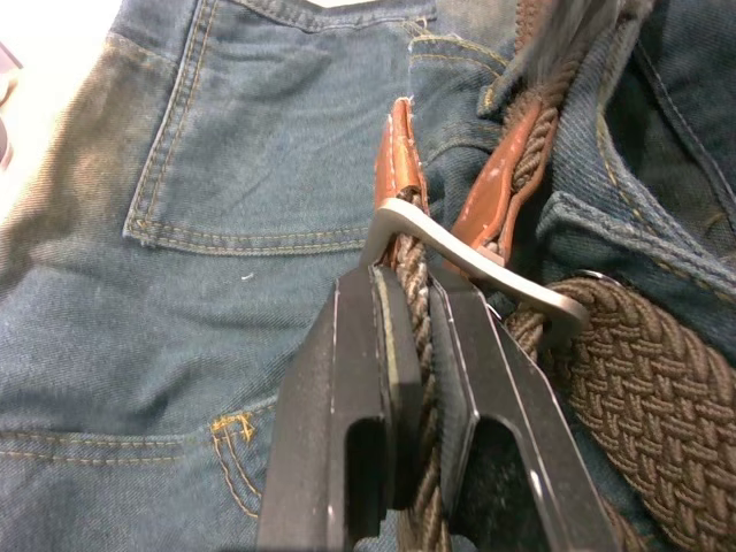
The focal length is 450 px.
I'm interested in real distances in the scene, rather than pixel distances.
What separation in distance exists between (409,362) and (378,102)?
17.2 centimetres

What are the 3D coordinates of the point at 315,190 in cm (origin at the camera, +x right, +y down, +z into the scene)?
(-2.3, -3.6, 19.3)

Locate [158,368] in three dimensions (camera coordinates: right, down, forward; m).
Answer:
(-0.076, 0.034, 0.163)

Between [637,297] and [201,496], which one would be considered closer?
[637,297]

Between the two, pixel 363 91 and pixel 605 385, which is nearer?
pixel 605 385

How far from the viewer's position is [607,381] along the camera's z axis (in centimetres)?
8.7

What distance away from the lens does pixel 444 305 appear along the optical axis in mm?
70

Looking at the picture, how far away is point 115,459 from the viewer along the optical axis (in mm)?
149

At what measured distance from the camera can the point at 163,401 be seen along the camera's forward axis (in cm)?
15.9

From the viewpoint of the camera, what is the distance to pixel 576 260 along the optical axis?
9.8 cm

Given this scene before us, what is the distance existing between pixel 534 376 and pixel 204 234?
6.37 inches

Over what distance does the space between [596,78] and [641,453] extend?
0.08 meters

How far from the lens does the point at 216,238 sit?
0.625 feet

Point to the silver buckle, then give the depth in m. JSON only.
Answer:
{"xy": [478, 262], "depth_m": 0.082}

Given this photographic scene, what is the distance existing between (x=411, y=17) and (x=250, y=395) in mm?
197

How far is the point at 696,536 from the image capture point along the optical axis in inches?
3.03

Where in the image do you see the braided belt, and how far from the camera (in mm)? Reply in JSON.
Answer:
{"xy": [626, 390], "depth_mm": 85}

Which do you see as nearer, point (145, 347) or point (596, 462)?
point (596, 462)

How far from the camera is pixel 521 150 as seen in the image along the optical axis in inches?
3.92
